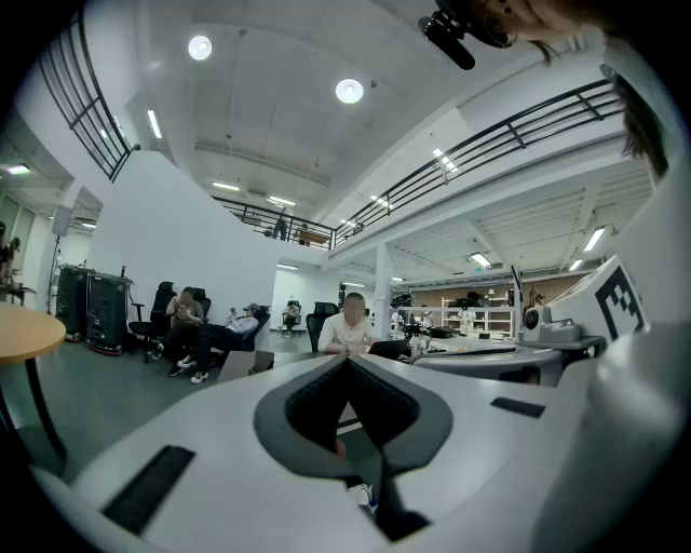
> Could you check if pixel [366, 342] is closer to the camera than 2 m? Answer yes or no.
yes
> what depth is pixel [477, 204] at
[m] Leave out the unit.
1.647
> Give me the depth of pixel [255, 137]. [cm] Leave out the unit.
409.3
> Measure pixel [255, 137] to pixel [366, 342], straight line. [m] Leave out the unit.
6.771
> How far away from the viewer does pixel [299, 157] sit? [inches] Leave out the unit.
200.8
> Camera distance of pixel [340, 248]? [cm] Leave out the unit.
461.1
